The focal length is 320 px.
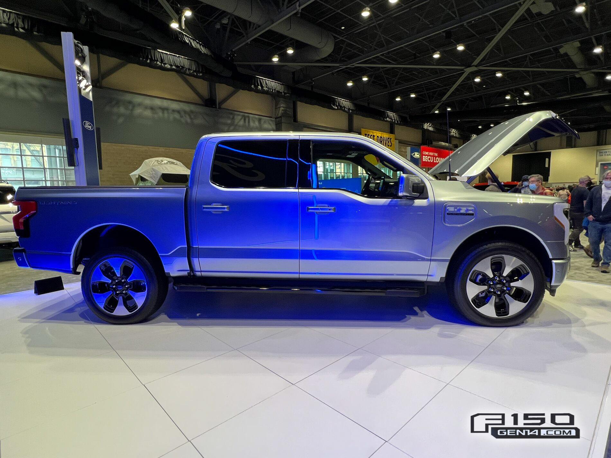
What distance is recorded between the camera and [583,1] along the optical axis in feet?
28.1

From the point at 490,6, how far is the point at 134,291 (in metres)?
9.86

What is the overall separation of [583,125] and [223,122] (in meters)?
25.7

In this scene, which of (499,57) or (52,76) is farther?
(499,57)

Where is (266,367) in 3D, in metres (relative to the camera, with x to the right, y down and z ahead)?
(-0.29, 1.02, 2.35)

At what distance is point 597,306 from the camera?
351 centimetres

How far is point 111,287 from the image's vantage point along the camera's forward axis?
3.05 m

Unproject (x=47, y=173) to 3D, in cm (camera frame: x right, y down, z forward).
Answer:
(-753, -161, 930)

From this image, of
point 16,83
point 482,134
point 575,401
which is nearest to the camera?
point 575,401

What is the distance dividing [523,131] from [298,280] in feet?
9.13

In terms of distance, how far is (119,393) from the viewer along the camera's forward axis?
81.4 inches

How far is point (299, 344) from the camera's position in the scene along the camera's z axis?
106 inches

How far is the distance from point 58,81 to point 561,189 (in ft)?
52.9

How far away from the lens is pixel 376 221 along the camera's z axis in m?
2.83

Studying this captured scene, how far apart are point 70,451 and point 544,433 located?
2473 mm

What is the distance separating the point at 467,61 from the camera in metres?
13.6

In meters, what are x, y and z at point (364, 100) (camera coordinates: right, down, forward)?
(3.21, -6.95, 17.23)

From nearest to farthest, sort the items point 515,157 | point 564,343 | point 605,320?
1. point 564,343
2. point 605,320
3. point 515,157

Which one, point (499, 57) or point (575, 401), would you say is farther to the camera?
point (499, 57)

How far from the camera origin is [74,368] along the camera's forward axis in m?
2.37

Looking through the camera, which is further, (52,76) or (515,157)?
(515,157)

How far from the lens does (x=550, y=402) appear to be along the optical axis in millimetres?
1938

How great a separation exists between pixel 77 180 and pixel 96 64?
24.8 feet
